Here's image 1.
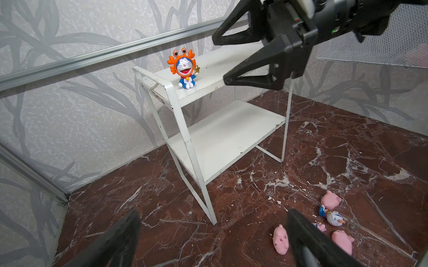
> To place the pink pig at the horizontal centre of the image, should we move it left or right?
Left.
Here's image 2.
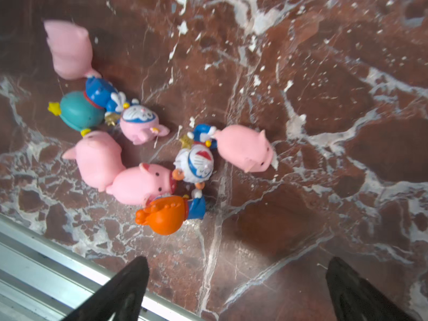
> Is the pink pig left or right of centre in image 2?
Left.
